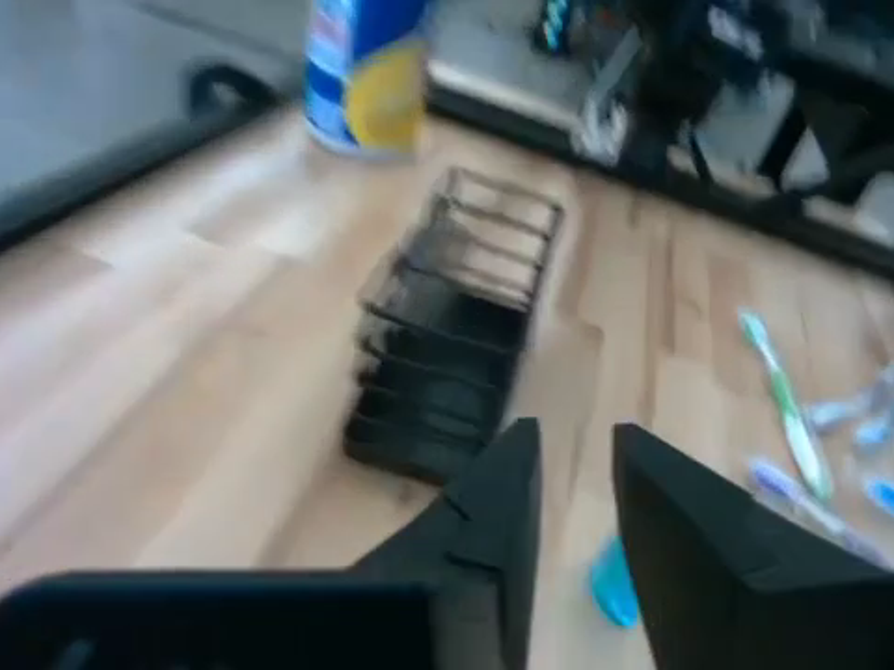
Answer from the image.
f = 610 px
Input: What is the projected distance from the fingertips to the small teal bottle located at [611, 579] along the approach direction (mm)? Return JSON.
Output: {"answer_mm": 112}
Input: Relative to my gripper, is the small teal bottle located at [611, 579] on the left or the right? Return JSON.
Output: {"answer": "right"}
